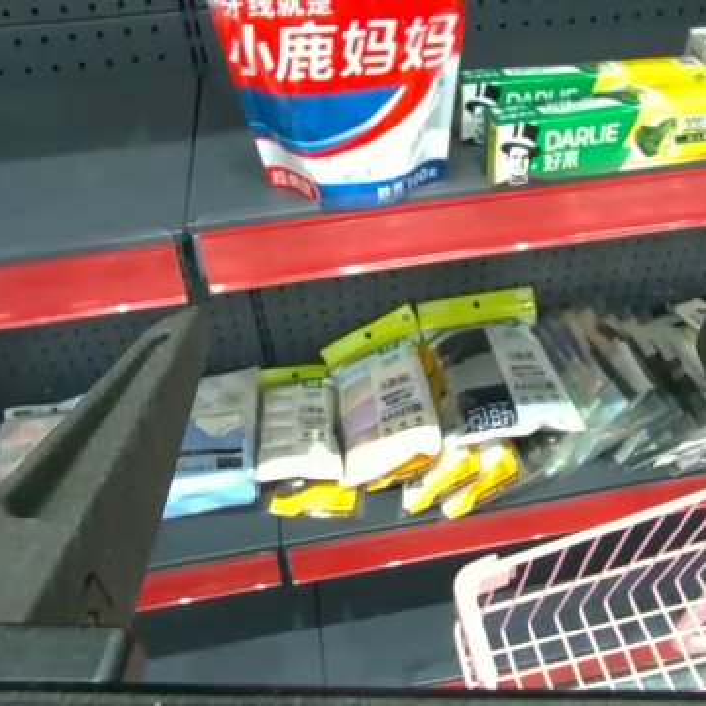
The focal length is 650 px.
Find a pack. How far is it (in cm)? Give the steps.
Position in the image: (344, 65)
Edges: (242, 104), (453, 104)
Apparent size = 453 − 242 = 211 px
True size ≈ 13.1 cm
Depth = focal length × true size ÷ apparent size = 650 × 13.1 ÷ 211 = 40.4 cm
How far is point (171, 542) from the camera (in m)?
0.726
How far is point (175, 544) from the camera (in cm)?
72.7
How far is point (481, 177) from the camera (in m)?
0.452
